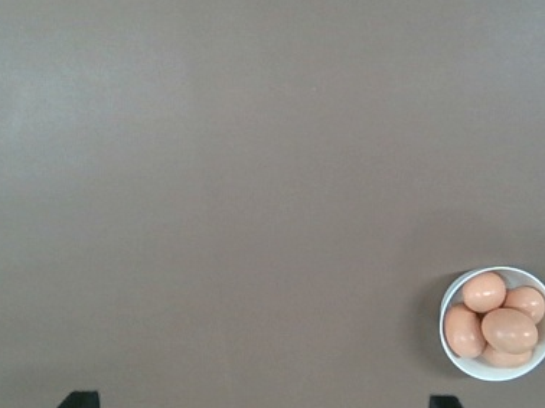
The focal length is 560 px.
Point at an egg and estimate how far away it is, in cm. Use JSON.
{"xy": [509, 330], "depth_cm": 53.5}
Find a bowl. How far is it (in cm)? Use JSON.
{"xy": [515, 277], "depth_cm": 57.3}
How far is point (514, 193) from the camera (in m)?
0.58
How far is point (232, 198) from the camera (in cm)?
58.5
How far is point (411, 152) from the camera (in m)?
0.58
